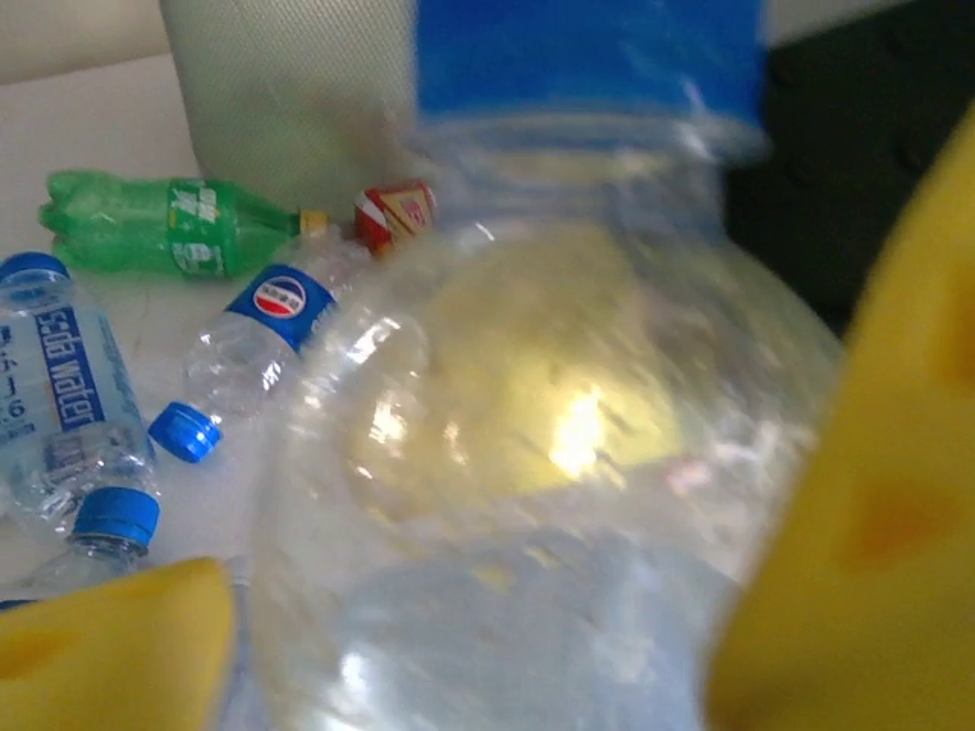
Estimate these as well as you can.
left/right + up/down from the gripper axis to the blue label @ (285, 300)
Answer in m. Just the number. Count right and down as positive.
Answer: [-0.112, 0.036]
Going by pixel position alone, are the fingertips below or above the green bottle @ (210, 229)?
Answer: below
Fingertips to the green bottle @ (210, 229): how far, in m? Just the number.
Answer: 0.334
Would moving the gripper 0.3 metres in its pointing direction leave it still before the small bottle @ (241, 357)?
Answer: no
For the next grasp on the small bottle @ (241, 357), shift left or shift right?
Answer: left
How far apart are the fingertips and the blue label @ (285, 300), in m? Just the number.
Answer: 0.263
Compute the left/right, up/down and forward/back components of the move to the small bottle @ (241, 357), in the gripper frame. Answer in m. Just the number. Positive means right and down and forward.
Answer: [-0.129, 0.057, 0.207]
